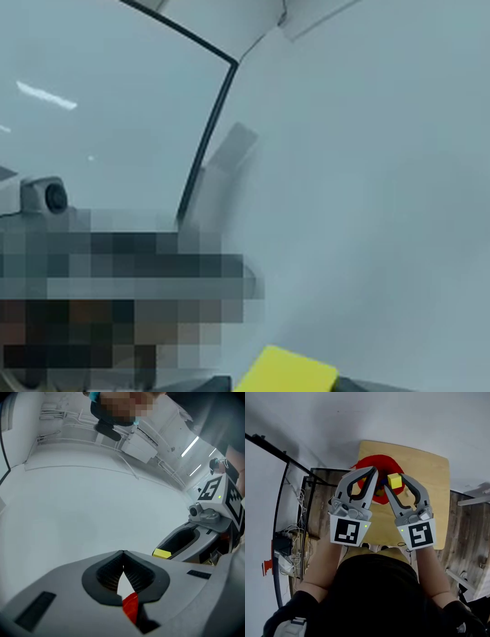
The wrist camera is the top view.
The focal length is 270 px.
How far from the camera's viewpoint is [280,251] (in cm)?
66.9

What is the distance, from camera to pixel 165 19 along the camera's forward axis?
0.693 meters

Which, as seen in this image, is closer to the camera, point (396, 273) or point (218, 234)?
point (396, 273)

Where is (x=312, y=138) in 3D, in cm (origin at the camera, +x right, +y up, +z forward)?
(18.3, 15.9, 73.6)

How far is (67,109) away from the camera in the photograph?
0.568 m

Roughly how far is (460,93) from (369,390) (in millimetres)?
569

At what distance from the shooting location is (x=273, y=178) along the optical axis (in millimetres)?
822

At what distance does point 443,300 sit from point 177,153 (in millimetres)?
641

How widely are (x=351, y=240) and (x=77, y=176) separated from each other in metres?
0.594

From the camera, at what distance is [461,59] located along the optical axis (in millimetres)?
440

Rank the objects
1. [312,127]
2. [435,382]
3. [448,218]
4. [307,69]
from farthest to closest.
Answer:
[307,69] > [312,127] > [448,218] > [435,382]

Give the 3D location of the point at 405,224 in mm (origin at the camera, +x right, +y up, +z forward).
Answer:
(278, -43, 425)

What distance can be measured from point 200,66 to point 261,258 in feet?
1.810

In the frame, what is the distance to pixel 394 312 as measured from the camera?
1.232 ft

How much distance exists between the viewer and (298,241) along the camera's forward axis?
0.628 metres

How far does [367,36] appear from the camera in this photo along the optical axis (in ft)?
2.342

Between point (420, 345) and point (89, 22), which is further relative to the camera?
point (89, 22)

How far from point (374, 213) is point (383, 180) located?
69mm

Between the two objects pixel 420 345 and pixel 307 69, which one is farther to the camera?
pixel 307 69

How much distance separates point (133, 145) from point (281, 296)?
1.626 feet

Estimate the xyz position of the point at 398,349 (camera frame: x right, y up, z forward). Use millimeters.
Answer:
(238, -236, 343)

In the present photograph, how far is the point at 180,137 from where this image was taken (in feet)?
2.284

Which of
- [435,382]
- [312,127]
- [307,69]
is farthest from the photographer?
[307,69]
